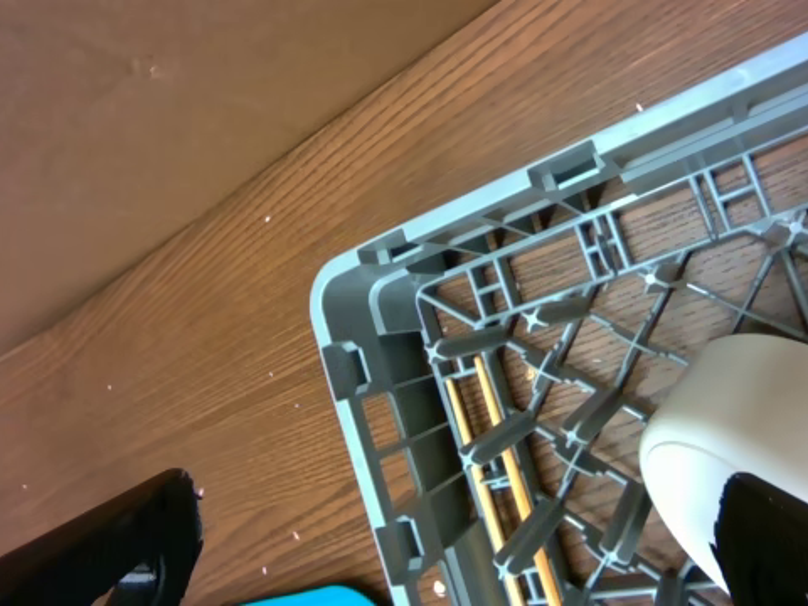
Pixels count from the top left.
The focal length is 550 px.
Q1. What direction should the gripper shift laterally to get closer to the chopsticks at (485,504)?
A1. right

Q2. In the image, which vertical direction moves the gripper away from the chopsticks at (485,504)?
A2. up

Q3. Quick check: if the gripper pushes 9 cm straight ahead, do the fingertips go beyond the chopsticks at (485,504)?
A3. nope

